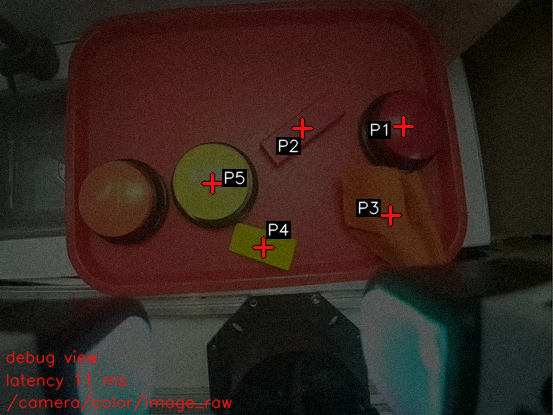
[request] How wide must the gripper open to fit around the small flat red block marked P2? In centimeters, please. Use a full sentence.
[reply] The estimated width of the small flat red block marked P2 is 3.1 cm.
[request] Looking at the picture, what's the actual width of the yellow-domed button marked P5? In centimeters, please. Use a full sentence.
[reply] Measured across, the yellow-domed button marked P5 comes to 8.5 cm.
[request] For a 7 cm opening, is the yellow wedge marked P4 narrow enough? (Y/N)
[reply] Y
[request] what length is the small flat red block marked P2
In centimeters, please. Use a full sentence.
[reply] The longest side of the small flat red block marked P2 is approximately 9.6 cm.
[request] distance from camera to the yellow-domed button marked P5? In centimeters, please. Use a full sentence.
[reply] From the look of it, the yellow-domed button marked P5 is 28.0 cm from the camera.
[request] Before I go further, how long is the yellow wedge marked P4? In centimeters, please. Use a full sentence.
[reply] In real life, the yellow wedge marked P4 is about 6.7 cm long.
